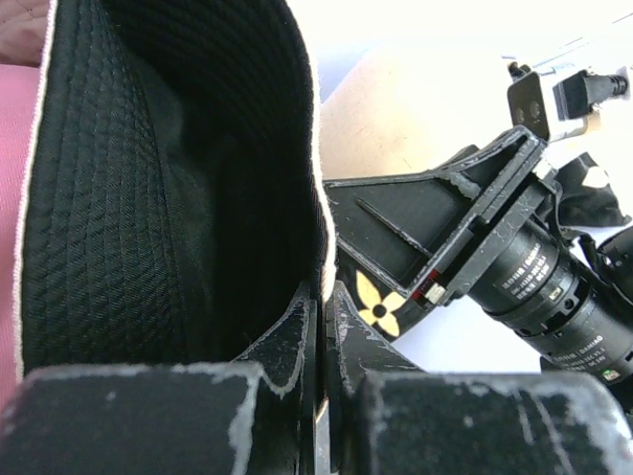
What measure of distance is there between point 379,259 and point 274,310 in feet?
0.192

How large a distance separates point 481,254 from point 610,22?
0.926 meters

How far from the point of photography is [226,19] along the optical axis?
0.132m

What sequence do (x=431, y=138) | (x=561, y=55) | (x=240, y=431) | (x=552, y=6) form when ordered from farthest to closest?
(x=561, y=55), (x=552, y=6), (x=431, y=138), (x=240, y=431)

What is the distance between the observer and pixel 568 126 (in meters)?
0.213

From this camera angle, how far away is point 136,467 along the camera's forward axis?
3.0 centimetres

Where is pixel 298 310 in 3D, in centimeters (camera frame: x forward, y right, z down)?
(10.8, -0.5, 1.9)

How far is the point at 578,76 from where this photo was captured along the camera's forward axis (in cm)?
21.0

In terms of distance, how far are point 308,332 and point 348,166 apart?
29.7 cm

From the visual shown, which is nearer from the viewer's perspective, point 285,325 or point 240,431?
point 240,431

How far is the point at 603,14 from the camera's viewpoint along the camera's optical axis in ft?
2.549

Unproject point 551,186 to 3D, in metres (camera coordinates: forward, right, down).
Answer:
(0.188, 0.111, -0.024)

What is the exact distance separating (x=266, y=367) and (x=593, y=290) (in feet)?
0.673

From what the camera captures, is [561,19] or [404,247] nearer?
[404,247]

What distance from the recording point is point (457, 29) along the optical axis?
0.733m

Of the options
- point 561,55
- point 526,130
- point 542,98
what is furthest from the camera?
point 561,55

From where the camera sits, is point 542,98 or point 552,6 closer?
point 542,98

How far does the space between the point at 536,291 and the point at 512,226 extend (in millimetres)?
42

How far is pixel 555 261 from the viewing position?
0.672ft

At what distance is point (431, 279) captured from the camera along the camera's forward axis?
0.672 feet

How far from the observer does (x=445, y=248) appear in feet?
0.644

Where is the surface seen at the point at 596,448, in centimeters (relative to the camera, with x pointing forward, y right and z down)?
(2.9, 2.1, 1.5)

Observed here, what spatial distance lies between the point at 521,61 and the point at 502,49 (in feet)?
0.243
